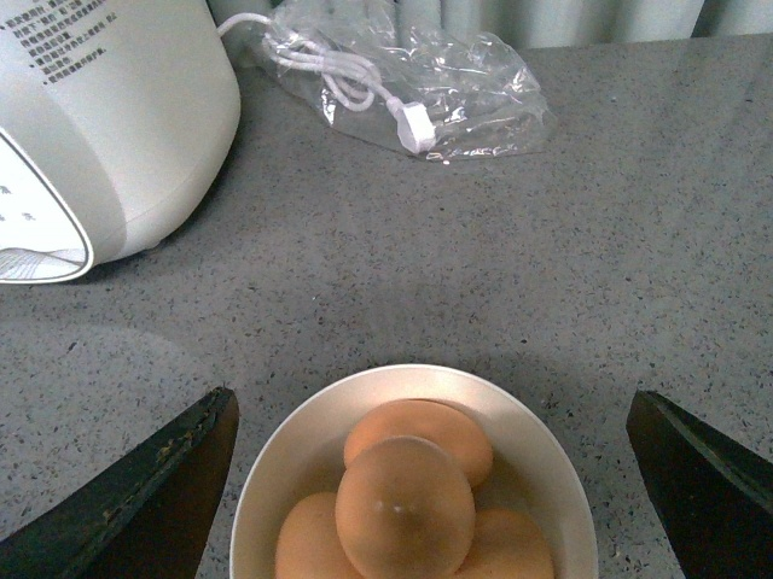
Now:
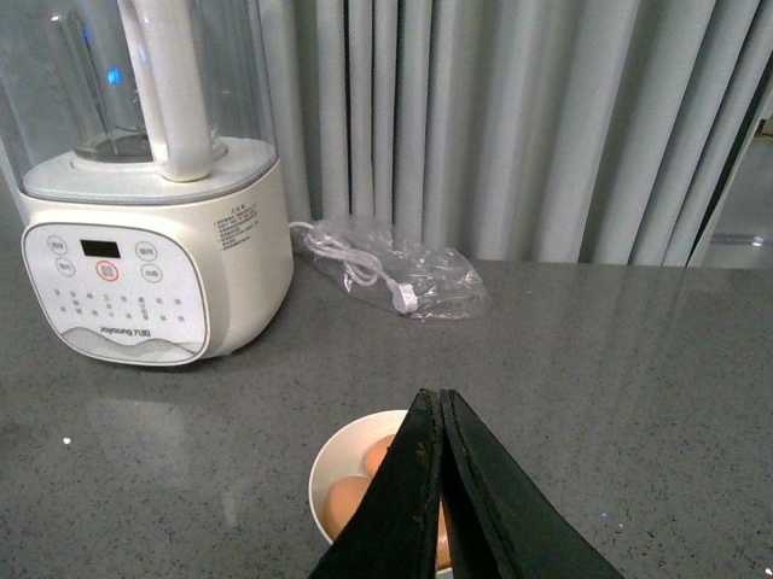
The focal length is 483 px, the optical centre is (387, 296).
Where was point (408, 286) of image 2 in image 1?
[420, 108]
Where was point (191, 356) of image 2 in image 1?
[78, 268]
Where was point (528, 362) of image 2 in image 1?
[616, 225]
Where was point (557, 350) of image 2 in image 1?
[664, 199]
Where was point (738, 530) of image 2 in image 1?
out of view
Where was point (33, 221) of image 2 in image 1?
out of view
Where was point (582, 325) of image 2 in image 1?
[704, 149]
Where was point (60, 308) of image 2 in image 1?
out of view
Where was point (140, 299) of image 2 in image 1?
out of view
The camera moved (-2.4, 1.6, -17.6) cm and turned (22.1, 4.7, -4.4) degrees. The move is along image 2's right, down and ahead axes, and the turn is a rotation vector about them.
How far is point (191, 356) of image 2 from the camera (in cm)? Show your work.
Same point in image 1: (78, 268)
Lens distortion: small
Without the rotation = (78, 268) rotated by (-22.1, -4.7, 4.4) degrees = (-2, 436)
Disparity in x = -2 - 191 = -193 px
Pixels from centre = -2 - 387 = -389 px
Depth = (focal length · move right - pixels from centre · move ahead) / disparity = (483 · (-2.4) - (-389) · (-17.6)) / (-193) = (-1159.2 - 6846.4) / (-193) = -8005.6 / (-193) = 41.5 cm
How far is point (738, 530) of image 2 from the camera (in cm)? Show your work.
Same point in image 1: out of view, so can't triangulate
Depth ≈ 32.1 cm
